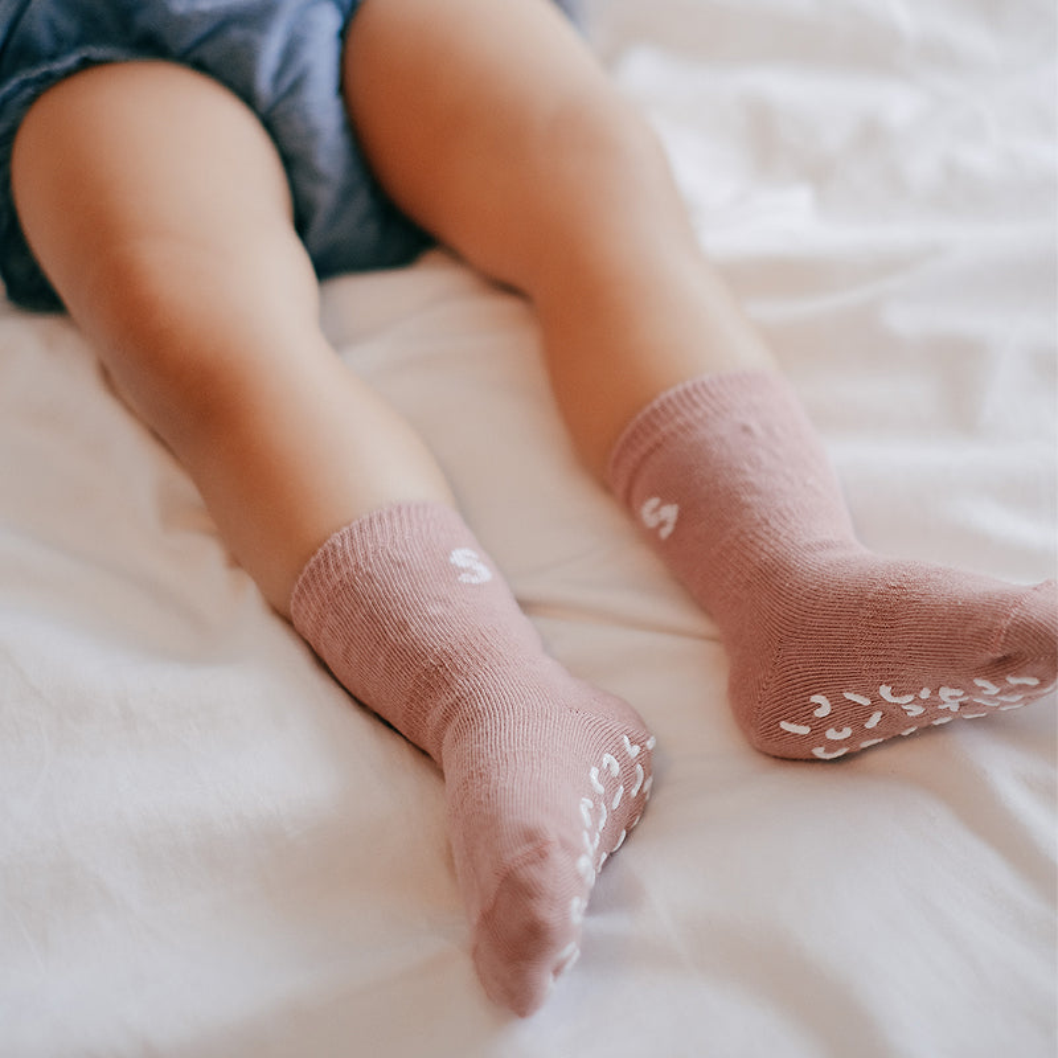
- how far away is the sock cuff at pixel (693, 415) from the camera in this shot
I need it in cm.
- 62.4 cm
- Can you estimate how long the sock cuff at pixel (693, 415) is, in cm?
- 6.9 cm
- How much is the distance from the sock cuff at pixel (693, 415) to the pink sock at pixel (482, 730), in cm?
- 14.5 cm
